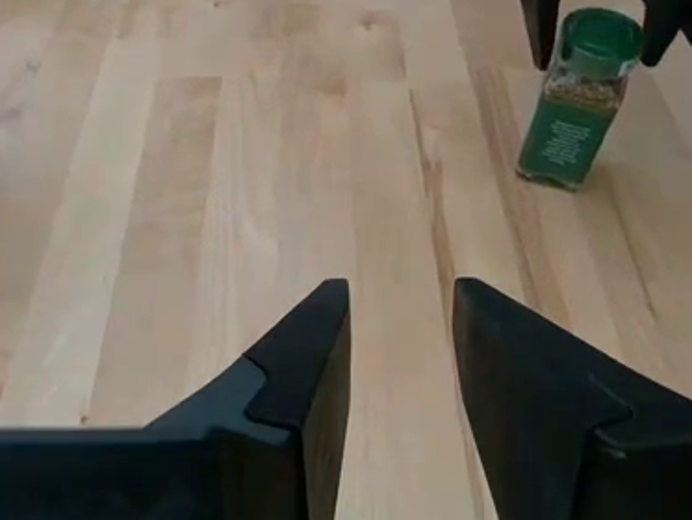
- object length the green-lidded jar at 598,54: 10.9 centimeters
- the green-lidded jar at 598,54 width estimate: 4.1 centimeters
